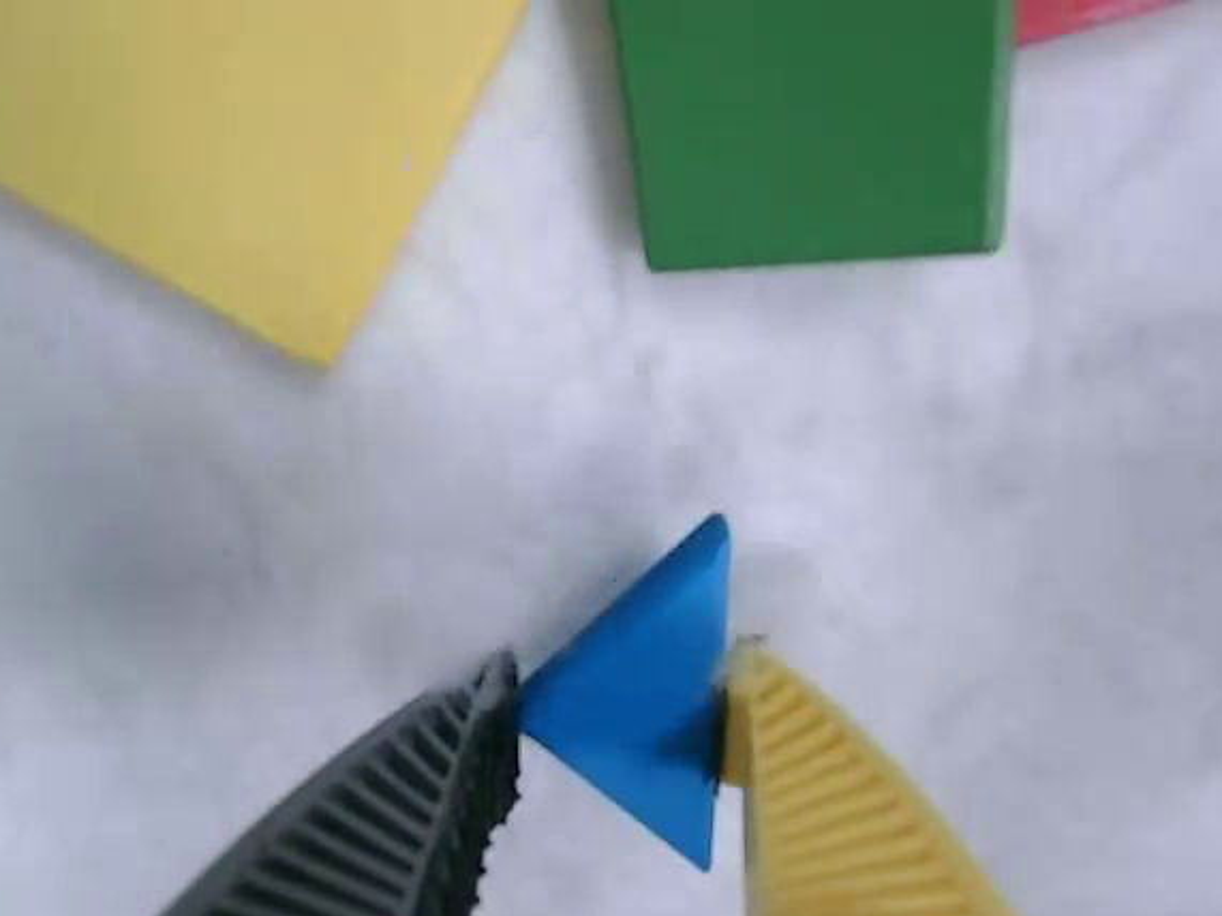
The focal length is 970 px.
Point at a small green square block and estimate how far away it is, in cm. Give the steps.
Pixel: (807, 129)
Opposite edges: (632, 134), (1004, 134)
Size in the image = 1004 − 632 = 372 px
Physical size ≈ 3.1 cm
Distance from the camera = focal length × physical size / size in the image = 970 × 3.1 / 372 = 8.1 cm
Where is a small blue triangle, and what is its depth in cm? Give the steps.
Pixel: (621, 705)
Opposite edges: (527, 683), (715, 692)
Size in the image = √((715 − 527)² + (692 − 683)²) = 188 px
Physical size ≈ 2.3 cm
Distance from the camera = focal length × physical size / size in the image = 970 × 2.3 / 188 = 11.9 cm
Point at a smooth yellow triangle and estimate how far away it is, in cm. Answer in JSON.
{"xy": [251, 148], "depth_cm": 8.9}
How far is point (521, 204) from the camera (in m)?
0.10
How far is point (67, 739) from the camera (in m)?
0.14
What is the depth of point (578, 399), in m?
0.11
